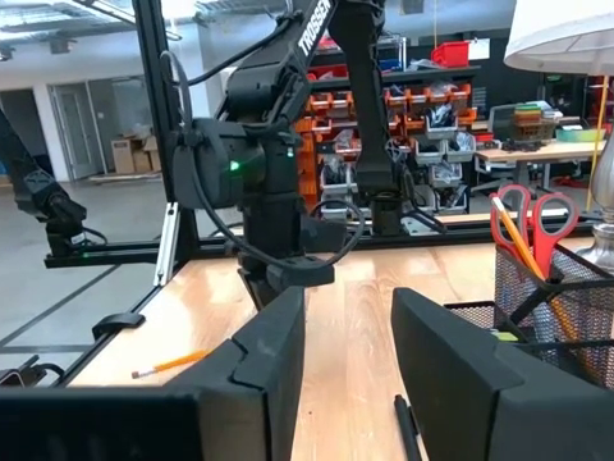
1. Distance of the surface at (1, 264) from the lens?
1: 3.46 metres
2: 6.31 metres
1
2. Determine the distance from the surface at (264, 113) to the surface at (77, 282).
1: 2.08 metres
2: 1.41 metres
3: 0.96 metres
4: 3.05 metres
4
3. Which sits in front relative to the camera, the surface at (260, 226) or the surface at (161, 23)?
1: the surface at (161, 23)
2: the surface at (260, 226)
2
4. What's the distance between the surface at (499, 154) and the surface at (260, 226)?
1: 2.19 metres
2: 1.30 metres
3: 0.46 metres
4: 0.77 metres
1
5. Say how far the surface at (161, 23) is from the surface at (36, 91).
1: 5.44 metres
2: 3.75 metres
1
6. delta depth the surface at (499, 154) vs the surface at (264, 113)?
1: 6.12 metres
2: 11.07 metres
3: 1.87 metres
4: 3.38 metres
3
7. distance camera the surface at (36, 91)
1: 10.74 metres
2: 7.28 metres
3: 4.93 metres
3
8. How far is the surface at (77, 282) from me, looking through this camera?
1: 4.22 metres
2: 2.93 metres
2
